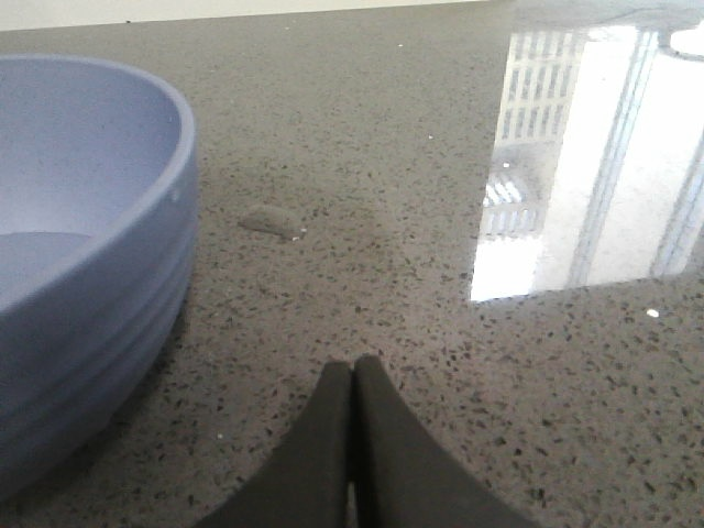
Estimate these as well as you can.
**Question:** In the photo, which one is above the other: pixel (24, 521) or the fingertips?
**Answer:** The fingertips

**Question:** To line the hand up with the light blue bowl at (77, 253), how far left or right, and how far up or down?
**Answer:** Left by 5.4 cm, up by 3.5 cm

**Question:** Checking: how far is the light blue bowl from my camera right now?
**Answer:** 10.3 cm

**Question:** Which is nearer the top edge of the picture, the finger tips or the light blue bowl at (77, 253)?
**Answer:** The light blue bowl at (77, 253)

